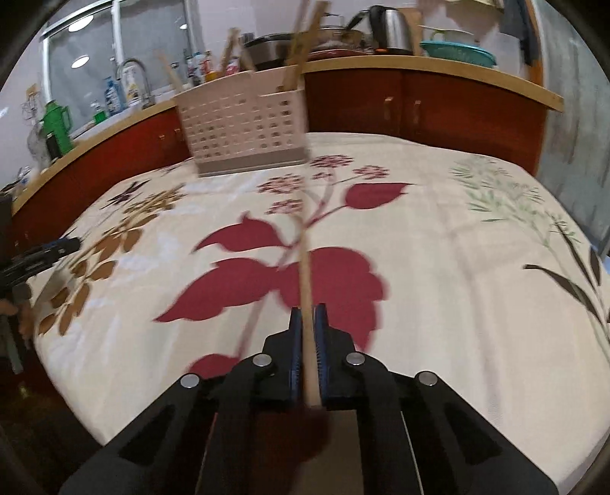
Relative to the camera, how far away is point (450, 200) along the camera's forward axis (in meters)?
0.204

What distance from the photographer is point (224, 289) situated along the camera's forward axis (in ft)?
0.509

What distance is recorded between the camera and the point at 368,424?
5.1 cm

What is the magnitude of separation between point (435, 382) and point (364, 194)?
19.6cm

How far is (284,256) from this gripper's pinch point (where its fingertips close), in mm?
60

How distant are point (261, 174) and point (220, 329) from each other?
0.741 ft

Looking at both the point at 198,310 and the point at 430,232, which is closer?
the point at 198,310

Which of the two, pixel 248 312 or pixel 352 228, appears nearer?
pixel 248 312

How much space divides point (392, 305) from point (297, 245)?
86mm

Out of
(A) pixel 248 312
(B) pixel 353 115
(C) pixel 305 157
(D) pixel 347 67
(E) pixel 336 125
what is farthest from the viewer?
(E) pixel 336 125

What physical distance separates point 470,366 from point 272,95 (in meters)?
0.327

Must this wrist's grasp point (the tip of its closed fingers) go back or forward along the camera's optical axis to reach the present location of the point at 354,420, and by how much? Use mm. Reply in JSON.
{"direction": "back", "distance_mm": 44}

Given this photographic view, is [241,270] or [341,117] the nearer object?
[241,270]

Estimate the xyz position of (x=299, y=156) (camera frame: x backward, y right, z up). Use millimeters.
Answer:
(-305, -10, 140)

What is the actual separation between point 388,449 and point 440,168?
0.327 meters

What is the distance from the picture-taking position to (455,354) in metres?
0.098

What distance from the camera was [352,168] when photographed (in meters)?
0.279

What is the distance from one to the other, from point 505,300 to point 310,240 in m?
0.153

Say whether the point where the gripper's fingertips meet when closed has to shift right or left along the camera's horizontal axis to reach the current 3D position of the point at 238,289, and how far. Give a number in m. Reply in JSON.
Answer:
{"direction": "left", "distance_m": 0.047}

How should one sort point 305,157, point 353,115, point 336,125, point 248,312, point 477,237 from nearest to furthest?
point 248,312
point 477,237
point 305,157
point 353,115
point 336,125

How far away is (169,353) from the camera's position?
0.119 metres

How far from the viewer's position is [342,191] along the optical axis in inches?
9.24

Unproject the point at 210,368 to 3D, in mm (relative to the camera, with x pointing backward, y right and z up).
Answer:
(-112, -54, -62)

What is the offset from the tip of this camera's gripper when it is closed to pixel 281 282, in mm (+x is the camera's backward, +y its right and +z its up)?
(-25, -17, 19)

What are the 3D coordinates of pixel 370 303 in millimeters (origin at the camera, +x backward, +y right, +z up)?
(-133, 37, -28)

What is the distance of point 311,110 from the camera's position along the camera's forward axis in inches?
26.85

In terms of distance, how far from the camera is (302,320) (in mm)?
107
